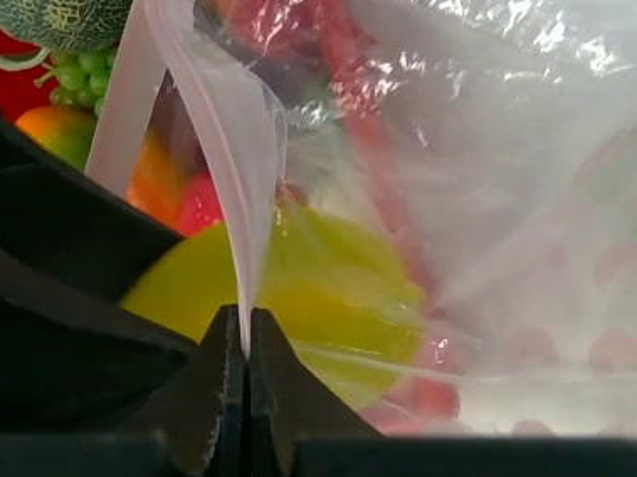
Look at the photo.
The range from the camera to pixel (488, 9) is 360mm.
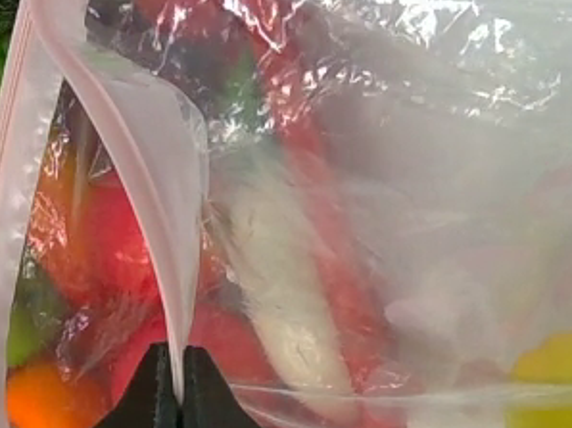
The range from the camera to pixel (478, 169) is 349mm.
